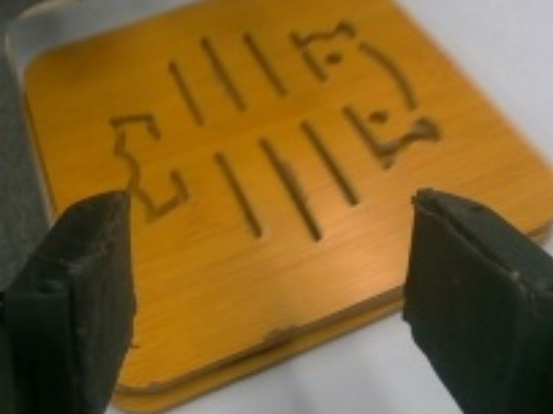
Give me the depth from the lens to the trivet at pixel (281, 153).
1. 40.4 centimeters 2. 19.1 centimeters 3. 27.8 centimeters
2.
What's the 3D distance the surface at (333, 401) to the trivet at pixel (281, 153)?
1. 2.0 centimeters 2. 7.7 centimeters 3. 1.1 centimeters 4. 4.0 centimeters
2.
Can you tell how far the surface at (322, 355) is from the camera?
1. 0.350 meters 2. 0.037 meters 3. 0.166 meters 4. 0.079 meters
3.
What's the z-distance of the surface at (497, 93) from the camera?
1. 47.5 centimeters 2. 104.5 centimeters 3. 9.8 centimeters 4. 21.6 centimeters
4.
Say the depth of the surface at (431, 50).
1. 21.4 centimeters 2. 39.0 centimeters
1.
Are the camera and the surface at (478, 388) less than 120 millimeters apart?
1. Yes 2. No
1.
